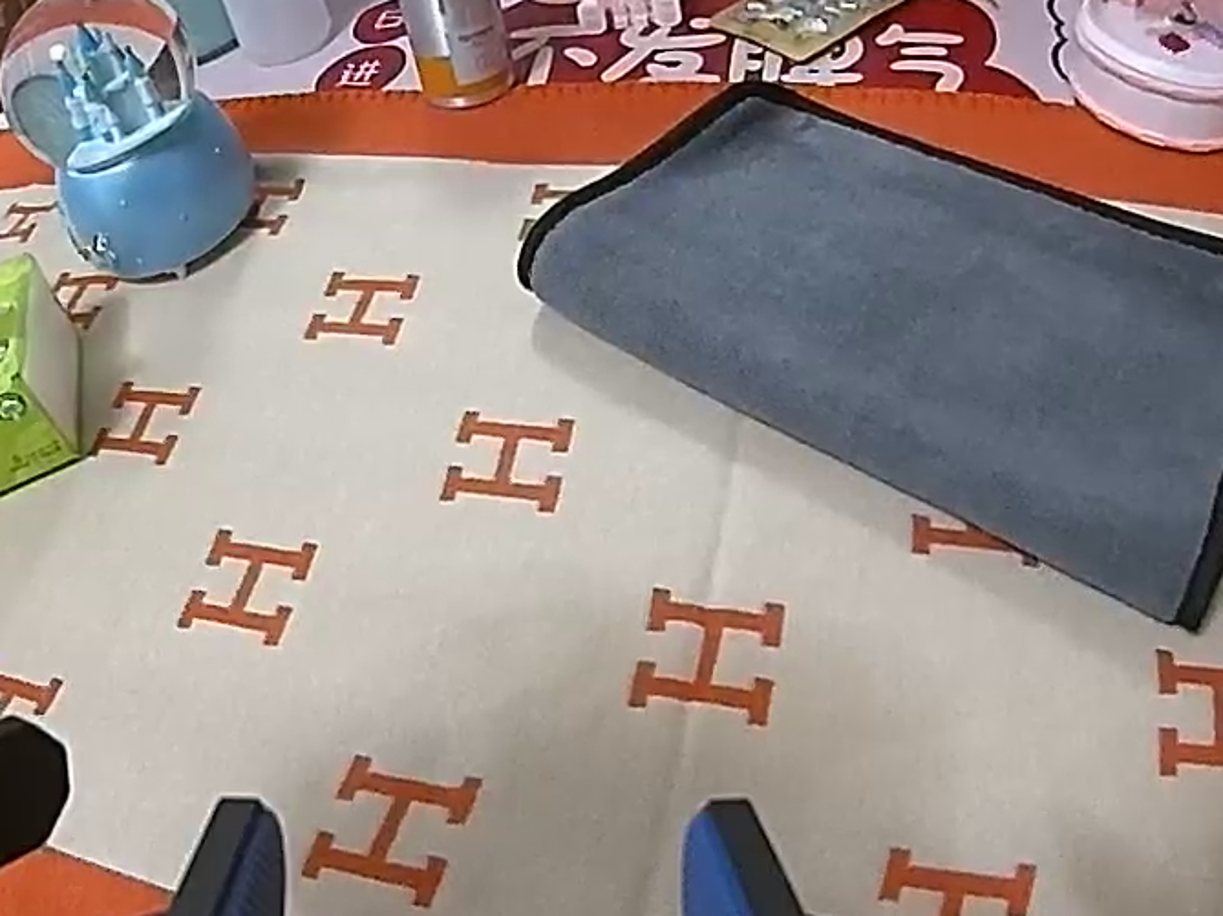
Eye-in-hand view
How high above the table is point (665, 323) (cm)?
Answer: 2.4 cm.
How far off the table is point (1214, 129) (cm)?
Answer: 1.5 cm.
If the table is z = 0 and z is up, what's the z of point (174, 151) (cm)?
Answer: 6.3 cm.
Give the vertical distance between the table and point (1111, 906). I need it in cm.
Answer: 0.0 cm.
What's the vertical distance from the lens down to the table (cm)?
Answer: 32.3 cm.
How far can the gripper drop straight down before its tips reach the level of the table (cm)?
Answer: 20.0 cm.
